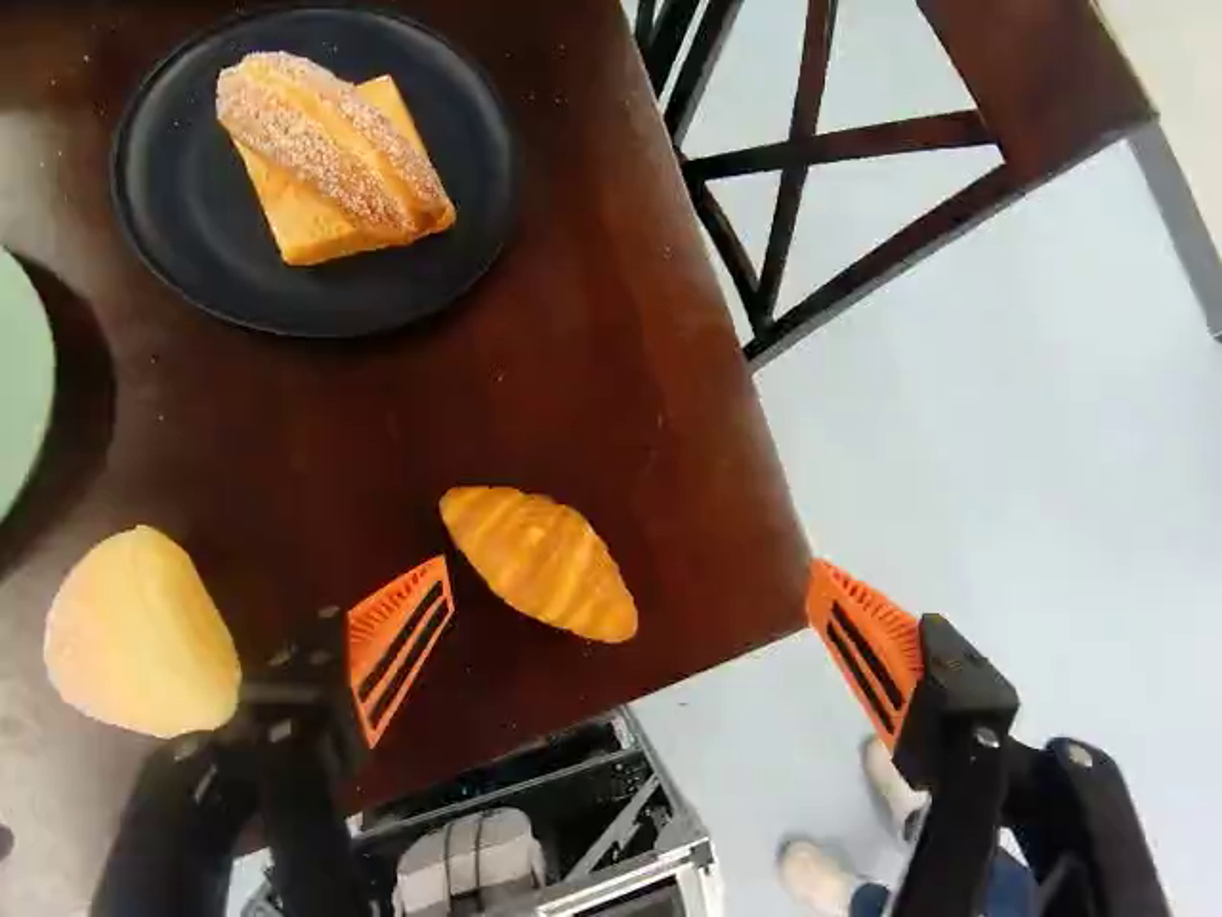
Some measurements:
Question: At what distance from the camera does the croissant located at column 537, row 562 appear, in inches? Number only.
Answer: 10.1

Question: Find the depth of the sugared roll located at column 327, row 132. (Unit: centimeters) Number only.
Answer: 23.5

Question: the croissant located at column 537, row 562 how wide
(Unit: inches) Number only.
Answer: 2.7

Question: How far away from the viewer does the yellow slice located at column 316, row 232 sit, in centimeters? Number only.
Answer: 28.2

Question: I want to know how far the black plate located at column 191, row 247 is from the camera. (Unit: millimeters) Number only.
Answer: 276

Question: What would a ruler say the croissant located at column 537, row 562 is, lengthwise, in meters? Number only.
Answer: 0.128

